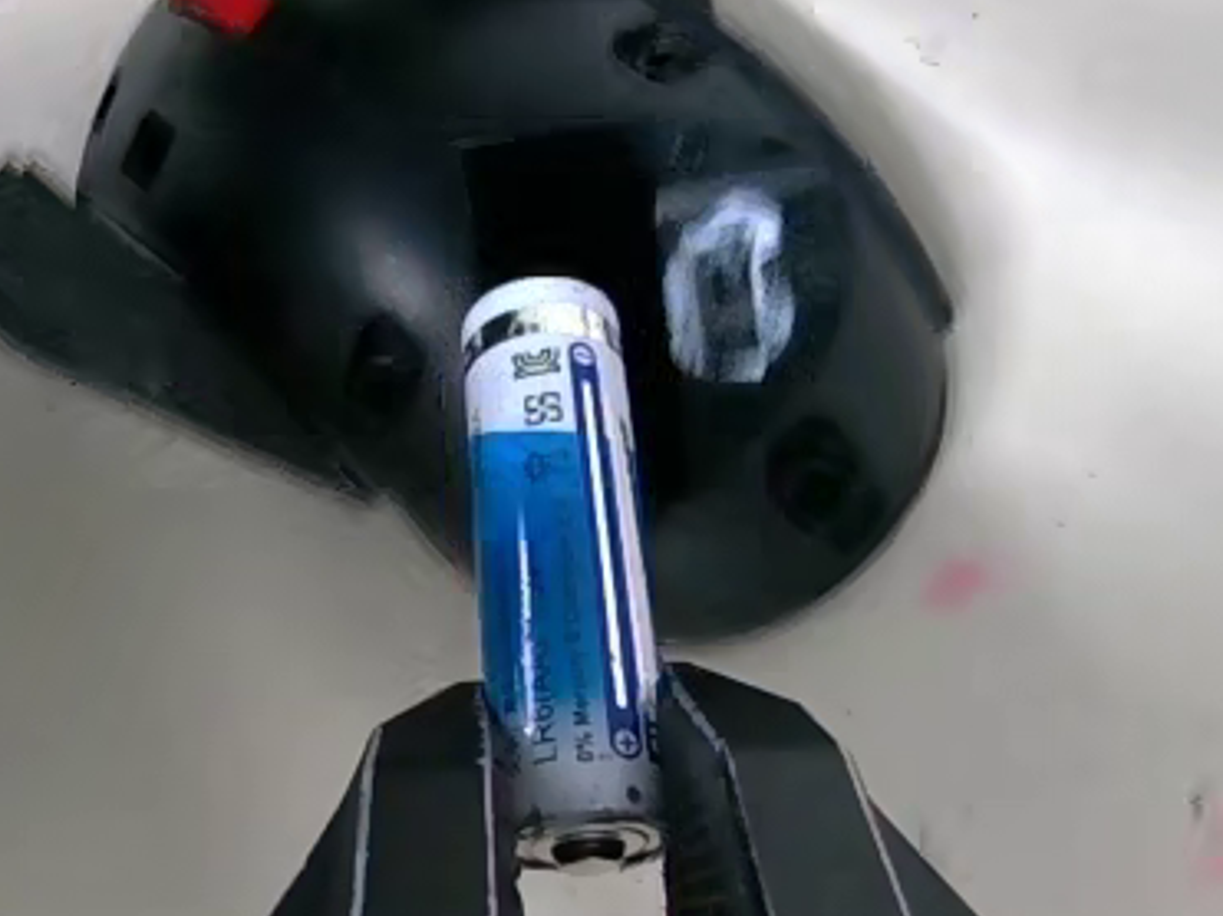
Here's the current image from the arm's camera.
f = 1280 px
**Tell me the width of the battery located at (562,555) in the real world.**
13 millimeters, roughly.

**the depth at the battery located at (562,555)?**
The camera is 100 millimeters from the battery located at (562,555).

